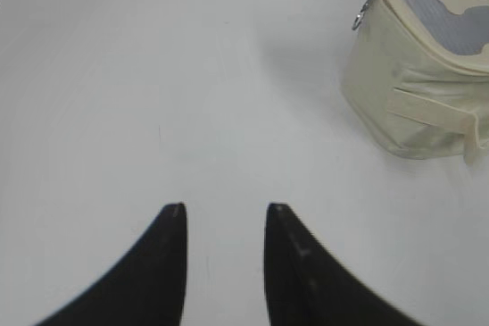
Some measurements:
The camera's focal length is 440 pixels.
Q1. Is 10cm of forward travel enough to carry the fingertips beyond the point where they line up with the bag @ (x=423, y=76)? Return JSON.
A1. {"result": false}

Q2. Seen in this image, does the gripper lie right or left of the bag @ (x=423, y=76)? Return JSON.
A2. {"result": "left"}

